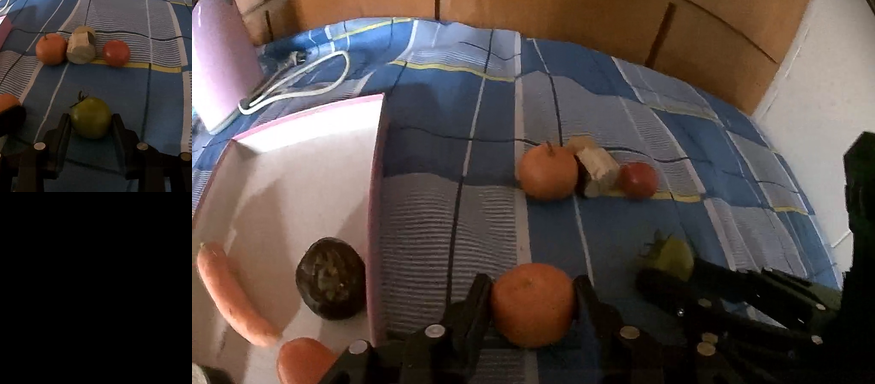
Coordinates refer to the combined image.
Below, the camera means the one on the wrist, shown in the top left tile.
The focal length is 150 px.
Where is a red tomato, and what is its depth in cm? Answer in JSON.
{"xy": [116, 53], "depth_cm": 14.9}
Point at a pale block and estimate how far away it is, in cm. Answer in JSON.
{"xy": [81, 49], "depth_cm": 15.5}
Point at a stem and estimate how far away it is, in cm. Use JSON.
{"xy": [45, 36], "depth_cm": 16.3}
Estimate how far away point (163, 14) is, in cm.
19.5
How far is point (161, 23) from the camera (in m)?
0.184
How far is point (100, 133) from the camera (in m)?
0.108
